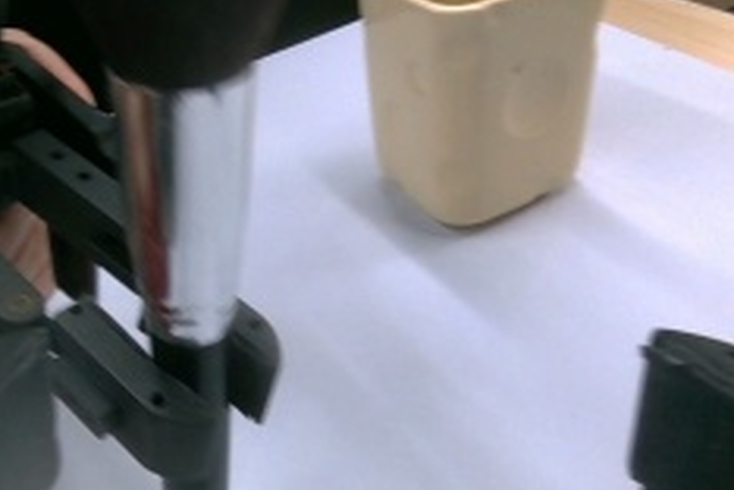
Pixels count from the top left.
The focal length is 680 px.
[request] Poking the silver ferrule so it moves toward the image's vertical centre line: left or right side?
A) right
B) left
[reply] B
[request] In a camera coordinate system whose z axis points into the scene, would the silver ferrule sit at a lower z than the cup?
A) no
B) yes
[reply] B
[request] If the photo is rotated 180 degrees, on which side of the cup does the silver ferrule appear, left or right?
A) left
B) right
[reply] B
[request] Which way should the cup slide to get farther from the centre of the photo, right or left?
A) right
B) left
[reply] A
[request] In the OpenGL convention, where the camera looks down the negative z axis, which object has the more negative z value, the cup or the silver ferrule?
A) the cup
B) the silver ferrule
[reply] A
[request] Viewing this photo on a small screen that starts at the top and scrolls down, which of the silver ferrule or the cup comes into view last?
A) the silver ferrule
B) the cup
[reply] A
